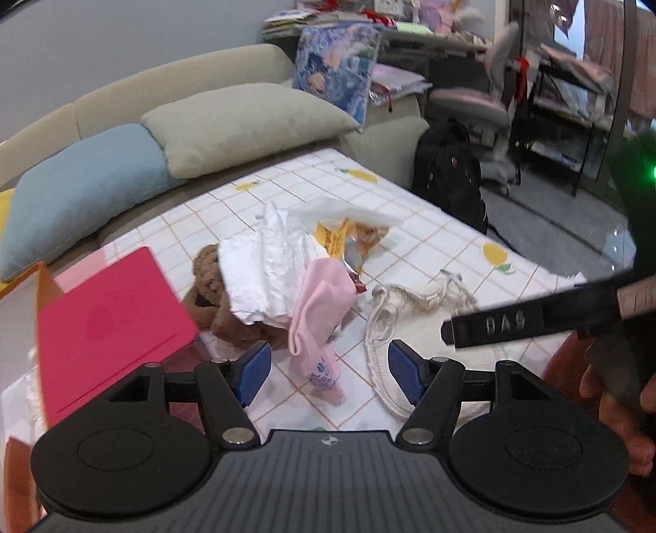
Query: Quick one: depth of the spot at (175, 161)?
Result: Looks like 0.482 m.
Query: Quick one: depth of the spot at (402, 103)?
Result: Looks like 0.853 m.
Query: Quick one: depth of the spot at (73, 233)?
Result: Looks like 0.402 m.
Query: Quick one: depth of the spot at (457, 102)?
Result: Looks like 1.146 m.
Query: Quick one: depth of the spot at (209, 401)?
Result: Looks like 0.073 m.
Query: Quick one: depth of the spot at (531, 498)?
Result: Looks like 0.034 m.
